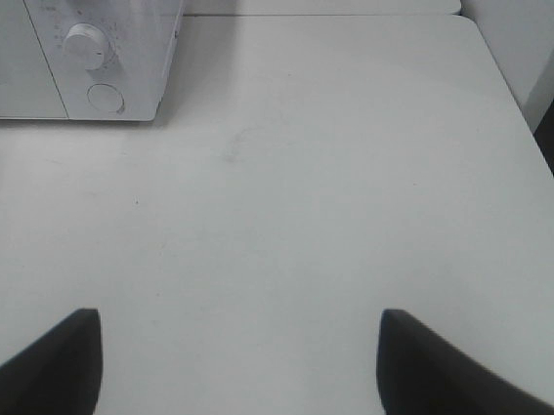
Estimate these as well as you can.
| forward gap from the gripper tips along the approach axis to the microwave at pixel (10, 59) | 394 mm |
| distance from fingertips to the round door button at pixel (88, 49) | 387 mm |
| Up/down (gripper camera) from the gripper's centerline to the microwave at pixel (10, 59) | Up |
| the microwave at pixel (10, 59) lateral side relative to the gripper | Left |
